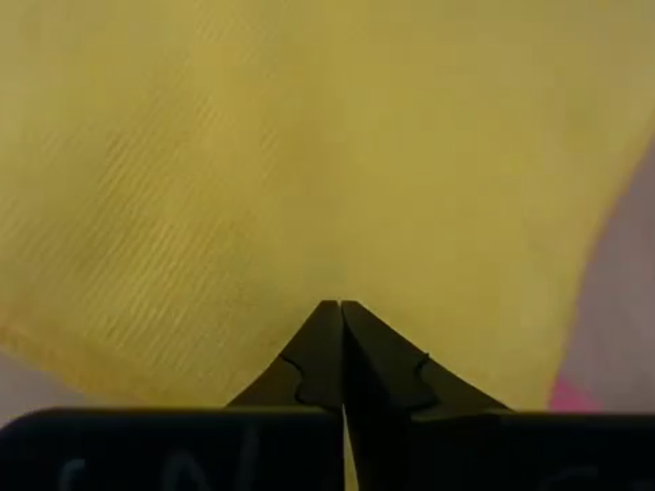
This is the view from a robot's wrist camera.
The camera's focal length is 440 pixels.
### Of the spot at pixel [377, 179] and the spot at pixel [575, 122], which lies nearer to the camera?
spot at pixel [377, 179]

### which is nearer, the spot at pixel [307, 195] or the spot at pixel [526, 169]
spot at pixel [307, 195]

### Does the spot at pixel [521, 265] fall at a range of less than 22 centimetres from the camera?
yes

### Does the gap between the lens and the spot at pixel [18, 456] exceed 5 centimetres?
no

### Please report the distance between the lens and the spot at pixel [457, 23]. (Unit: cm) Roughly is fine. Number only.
14

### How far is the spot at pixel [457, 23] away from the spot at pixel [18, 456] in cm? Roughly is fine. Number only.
15

